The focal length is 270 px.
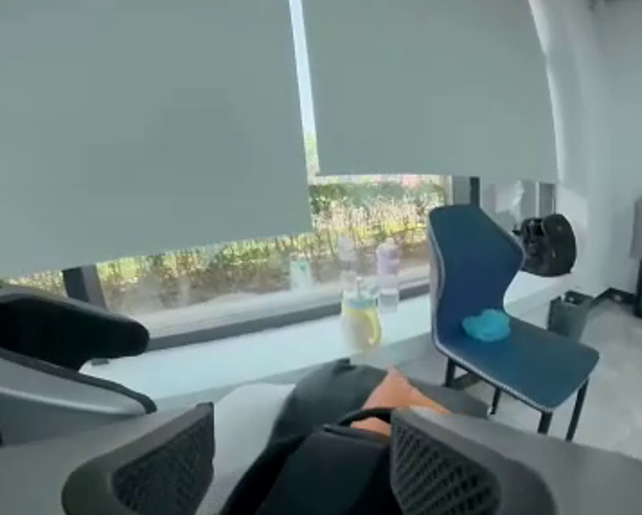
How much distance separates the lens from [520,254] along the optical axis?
3.141 ft

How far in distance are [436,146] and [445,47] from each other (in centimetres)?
53.3

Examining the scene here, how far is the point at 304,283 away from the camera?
4.010ft

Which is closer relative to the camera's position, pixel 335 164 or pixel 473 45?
pixel 335 164

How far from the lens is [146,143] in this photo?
2.414ft

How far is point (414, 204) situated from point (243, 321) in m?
1.025

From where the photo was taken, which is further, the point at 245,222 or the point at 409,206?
the point at 409,206

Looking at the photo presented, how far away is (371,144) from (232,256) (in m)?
0.718

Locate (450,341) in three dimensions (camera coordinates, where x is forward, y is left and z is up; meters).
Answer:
(0.844, -0.434, -0.272)

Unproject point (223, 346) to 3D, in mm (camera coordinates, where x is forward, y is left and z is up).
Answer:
(950, 364, -337)

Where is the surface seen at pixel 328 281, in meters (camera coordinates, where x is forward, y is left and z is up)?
(1.268, -0.035, -0.114)

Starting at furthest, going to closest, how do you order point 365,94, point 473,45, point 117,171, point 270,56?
point 473,45 > point 365,94 > point 270,56 > point 117,171

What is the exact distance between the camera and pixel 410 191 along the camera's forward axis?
53.61 inches

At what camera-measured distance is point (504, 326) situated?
2.820 feet

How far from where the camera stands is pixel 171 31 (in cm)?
68.8

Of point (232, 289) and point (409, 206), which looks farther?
point (409, 206)

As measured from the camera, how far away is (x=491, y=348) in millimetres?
799

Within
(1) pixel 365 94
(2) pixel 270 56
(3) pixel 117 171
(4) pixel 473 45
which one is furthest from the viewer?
(4) pixel 473 45

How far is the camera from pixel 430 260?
33.73 inches

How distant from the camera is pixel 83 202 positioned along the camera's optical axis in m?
0.684

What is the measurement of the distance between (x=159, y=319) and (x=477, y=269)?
1231 millimetres

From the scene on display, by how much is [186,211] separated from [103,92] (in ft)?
1.636

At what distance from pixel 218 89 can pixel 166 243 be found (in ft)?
1.808
